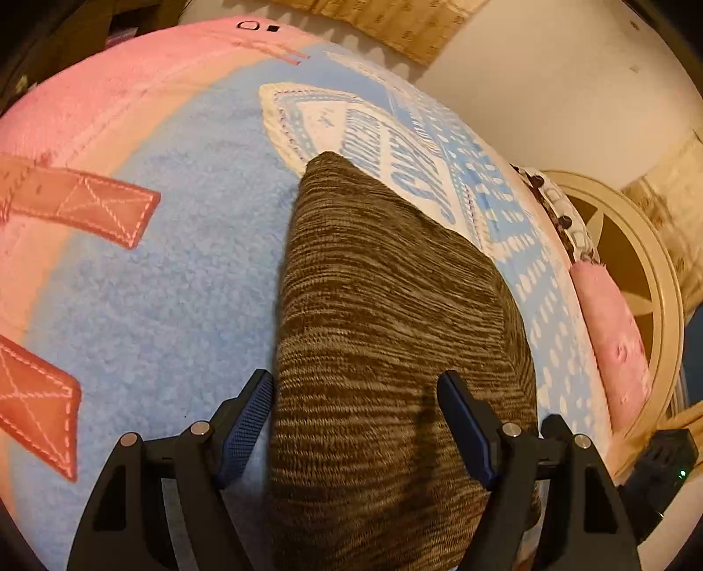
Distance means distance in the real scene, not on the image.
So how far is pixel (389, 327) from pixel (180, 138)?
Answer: 196mm.
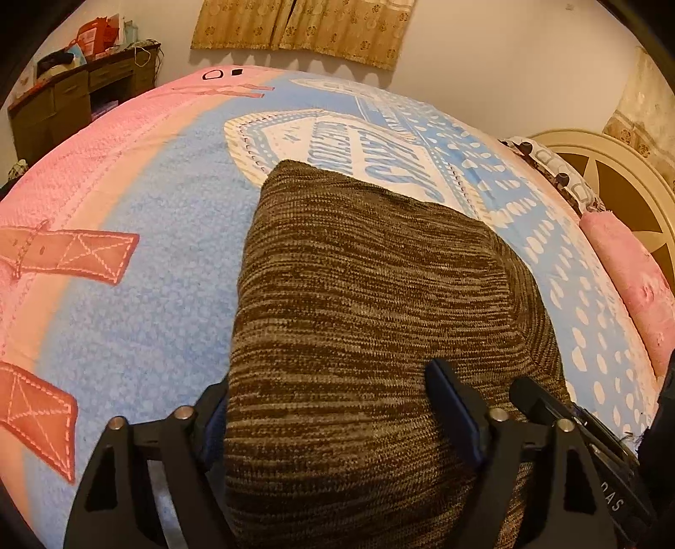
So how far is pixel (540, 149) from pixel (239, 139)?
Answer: 1312mm.
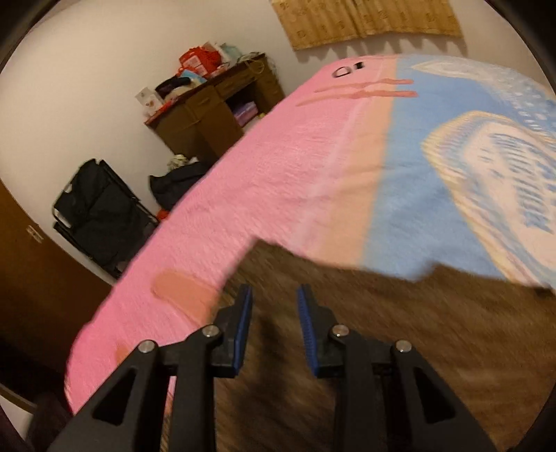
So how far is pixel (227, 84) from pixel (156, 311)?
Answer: 1661mm.
